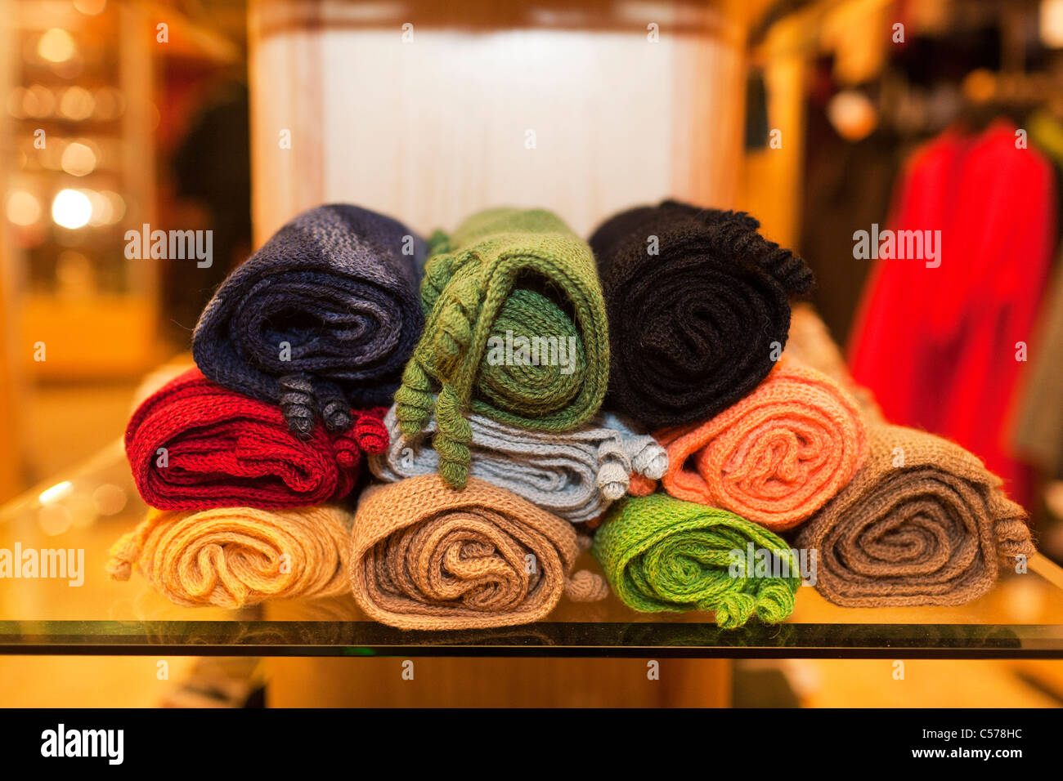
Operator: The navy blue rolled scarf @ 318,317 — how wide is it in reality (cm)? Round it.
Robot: I'd estimate 13 centimeters.
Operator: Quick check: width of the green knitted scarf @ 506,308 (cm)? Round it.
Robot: It measures about 10 centimeters.
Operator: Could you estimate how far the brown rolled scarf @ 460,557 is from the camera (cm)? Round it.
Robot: About 67 centimeters.
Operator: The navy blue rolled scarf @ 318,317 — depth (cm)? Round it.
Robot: 68 centimeters or so.
